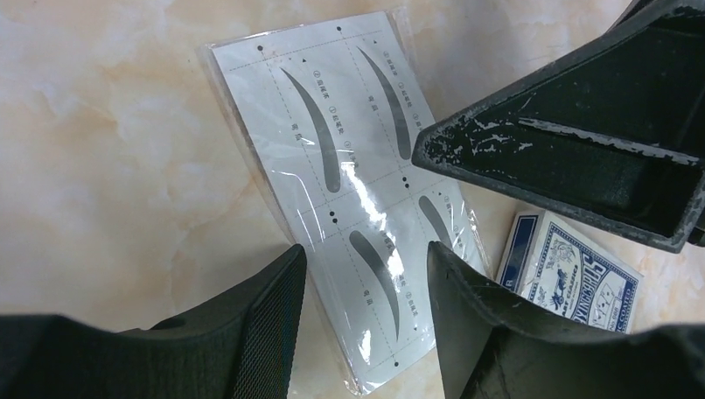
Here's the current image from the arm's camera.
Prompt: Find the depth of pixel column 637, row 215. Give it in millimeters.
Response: 107 millimeters.

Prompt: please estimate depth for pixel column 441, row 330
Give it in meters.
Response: 0.120 meters.

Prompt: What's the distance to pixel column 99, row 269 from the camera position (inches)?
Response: 5.0 inches.

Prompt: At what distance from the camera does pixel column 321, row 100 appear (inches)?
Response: 6.3 inches.

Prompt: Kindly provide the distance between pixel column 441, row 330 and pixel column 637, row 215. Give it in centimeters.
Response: 6.8 centimeters.

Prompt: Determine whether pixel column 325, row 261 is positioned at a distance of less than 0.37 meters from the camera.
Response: Yes.

